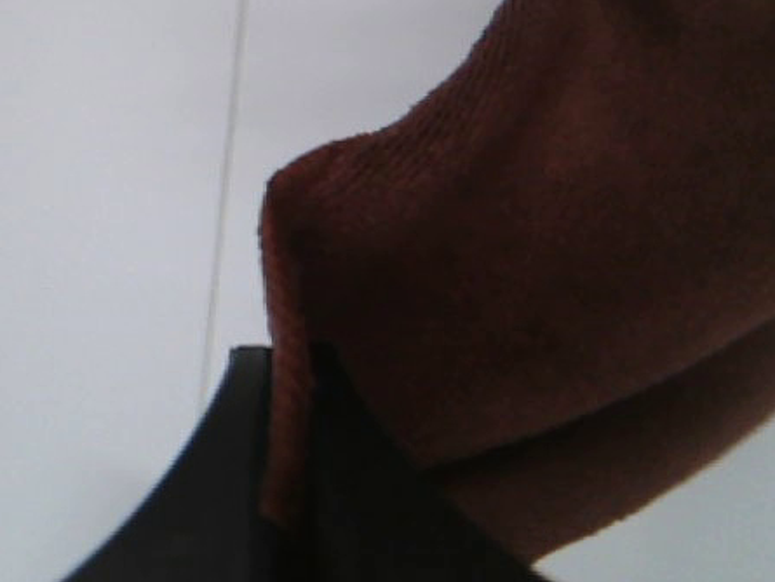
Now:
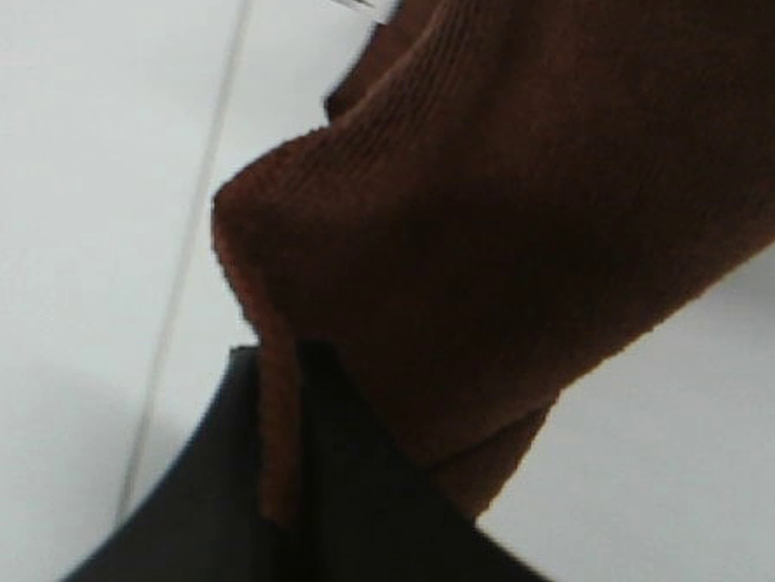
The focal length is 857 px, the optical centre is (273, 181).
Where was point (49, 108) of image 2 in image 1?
[85, 252]
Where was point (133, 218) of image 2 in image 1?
[158, 330]
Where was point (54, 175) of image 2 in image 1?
[92, 303]
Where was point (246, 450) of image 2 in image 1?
on the gripper
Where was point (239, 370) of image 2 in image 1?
on the gripper
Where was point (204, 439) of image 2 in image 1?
on the gripper
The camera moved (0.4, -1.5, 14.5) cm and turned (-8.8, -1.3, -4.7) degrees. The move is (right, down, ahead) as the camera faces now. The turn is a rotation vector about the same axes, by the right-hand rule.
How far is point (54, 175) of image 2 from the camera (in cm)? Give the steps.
In image 1: (92, 303)
Lens distortion: small
Without the rotation = (92, 303) rotated by (8.8, 1.3, 4.7) degrees = (110, 156)
Shift in x = 110 - 54 = 56 px
Pixels from centre = 110 - 273 = -163 px
Depth = (focal length * move right - pixels from centre * move ahead) / shift = (857 * 0.4 - (-163) * 14.5) / 56 = (342.8 - (-2363.5)) / 56 = 2706.3 / 56 = 48.3 cm
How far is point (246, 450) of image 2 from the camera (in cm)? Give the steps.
In image 1: it moves with the camera, so can't triangulate
Estimated depth ≈ 8.8 cm
